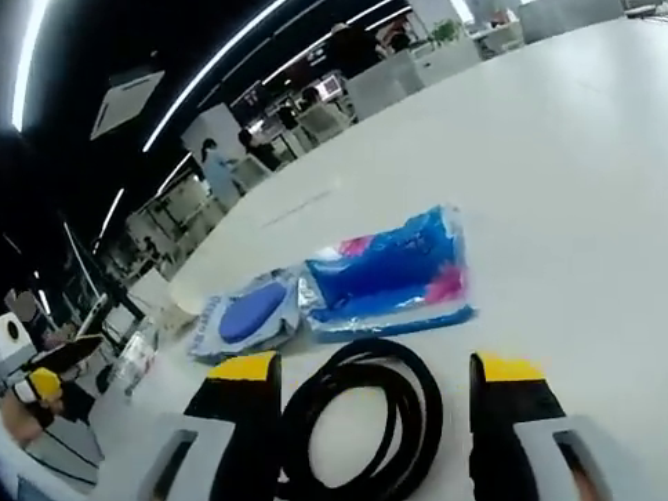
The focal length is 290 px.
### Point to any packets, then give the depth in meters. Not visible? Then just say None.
(x=389, y=273), 0.21 m

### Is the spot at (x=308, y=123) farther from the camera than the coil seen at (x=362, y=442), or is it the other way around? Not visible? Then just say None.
I think the spot at (x=308, y=123).

